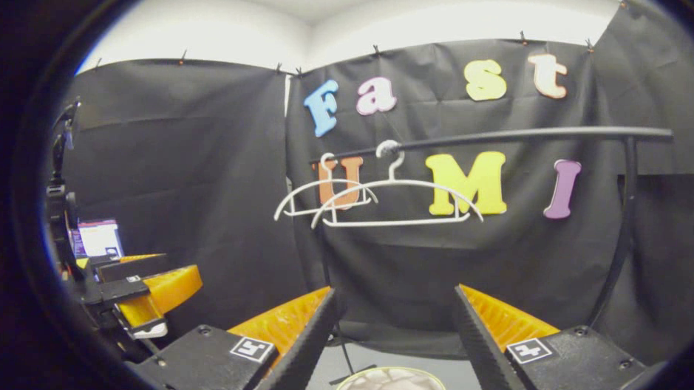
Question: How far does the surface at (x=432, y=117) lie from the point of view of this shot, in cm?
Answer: About 100.6 centimeters from the camera.

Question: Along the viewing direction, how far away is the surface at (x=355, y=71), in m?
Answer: Looks like 1.226 meters.

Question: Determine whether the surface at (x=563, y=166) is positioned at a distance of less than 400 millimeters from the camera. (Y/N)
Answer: N.

